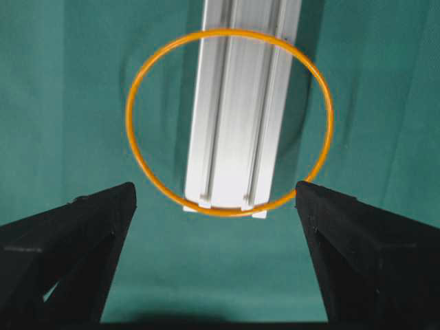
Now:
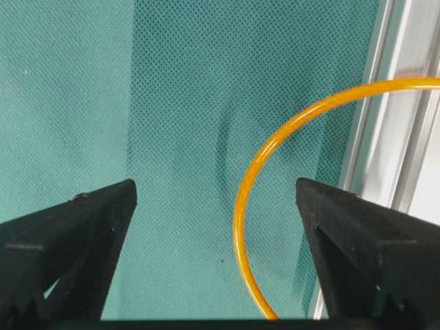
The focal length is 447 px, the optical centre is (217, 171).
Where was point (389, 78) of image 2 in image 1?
[203, 29]
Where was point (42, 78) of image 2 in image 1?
out of view
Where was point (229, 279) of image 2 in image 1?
[133, 170]
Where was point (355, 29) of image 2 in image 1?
[191, 3]
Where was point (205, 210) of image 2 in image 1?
[113, 122]
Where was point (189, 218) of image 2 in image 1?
[103, 129]
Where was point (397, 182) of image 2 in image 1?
[217, 89]
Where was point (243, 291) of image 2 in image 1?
[143, 177]
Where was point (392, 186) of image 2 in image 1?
[214, 92]
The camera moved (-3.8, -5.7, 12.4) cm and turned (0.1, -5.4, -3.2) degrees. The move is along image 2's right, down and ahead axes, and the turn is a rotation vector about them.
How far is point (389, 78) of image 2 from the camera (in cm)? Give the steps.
Same point in image 1: (203, 29)
Lens distortion: small
Without the rotation = (203, 29) rotated by (-0.1, 5.4, 3.2) degrees = (253, 30)
Disparity in x = 253 − 389 = -136 px
Pixels from centre = 253 − 217 = 36 px
Depth = (focal length × move right − pixels from centre × move ahead) ÷ disparity = (447 × (-3.8) − 36 × 12.4) ÷ (-136) = (-1698.6 − 446.4) ÷ (-136) = -2145 ÷ (-136) = 15.8 cm
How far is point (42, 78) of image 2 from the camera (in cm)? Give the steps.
Same point in image 1: out of view, so can't triangulate
Depth by eye ≈ 19.2 cm
